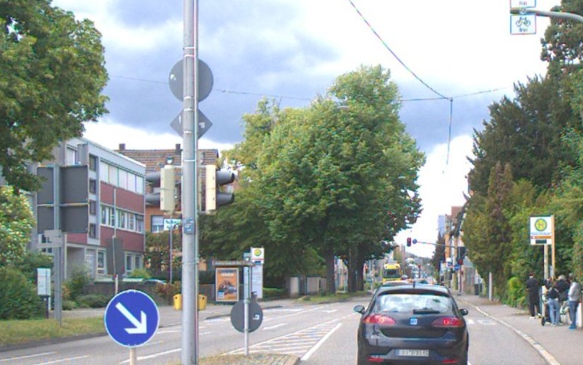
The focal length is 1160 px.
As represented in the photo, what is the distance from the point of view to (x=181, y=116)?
15976mm

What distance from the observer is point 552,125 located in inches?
2983

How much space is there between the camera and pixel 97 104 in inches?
1297

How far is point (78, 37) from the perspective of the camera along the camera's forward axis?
2880cm

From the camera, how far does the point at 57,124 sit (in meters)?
33.6

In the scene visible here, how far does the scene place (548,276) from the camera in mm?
41354

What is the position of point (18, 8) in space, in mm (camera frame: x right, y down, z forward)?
(-6445, -3911, 28640)

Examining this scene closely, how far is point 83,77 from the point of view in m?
29.1

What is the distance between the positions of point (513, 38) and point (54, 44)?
14.0m

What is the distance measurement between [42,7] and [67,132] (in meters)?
3.79

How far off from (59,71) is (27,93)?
165 centimetres

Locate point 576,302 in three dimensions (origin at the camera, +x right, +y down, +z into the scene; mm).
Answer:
(8342, 3327, 33421)

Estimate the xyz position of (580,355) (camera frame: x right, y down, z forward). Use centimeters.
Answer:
(577, 327, 2268)

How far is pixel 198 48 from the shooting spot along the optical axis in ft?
52.3

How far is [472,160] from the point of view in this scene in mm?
74506
